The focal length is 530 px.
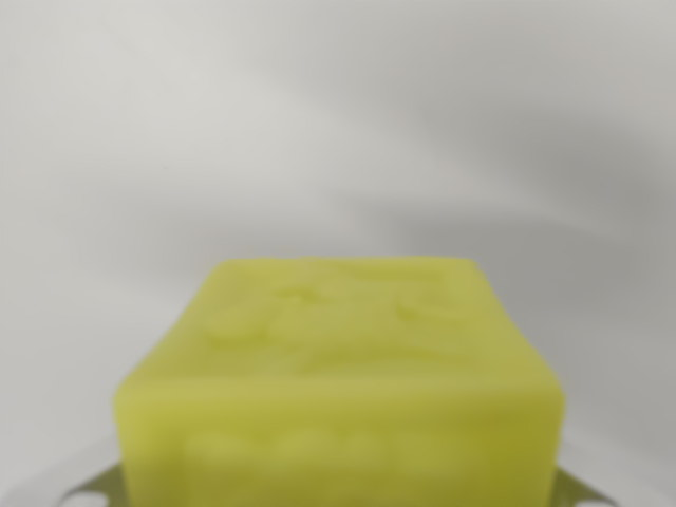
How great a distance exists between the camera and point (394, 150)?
0.19m

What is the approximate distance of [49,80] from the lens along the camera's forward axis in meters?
0.18

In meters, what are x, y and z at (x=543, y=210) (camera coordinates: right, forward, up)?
(0.073, 0.199, 0.017)

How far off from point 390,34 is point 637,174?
10.2cm

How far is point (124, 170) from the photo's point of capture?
0.636 ft

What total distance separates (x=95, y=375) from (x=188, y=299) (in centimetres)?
5.2

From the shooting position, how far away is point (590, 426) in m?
0.23

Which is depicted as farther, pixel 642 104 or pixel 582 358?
pixel 582 358

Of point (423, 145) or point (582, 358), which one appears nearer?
point (423, 145)

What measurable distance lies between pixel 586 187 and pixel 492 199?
1.34 inches

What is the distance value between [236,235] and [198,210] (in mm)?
16

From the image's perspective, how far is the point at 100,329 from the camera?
21.2 centimetres

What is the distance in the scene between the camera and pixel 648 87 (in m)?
0.19

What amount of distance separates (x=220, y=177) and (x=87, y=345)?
88 mm

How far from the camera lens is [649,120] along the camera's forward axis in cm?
18.9

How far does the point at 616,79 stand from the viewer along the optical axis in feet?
0.61

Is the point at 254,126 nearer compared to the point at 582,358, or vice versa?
the point at 254,126

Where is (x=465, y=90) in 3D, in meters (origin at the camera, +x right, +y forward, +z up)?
(0.041, 0.186, 0.057)

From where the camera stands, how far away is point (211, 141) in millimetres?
191

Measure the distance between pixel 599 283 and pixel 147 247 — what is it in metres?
0.17

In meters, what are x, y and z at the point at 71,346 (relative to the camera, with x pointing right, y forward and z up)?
(-0.109, 0.214, -0.036)
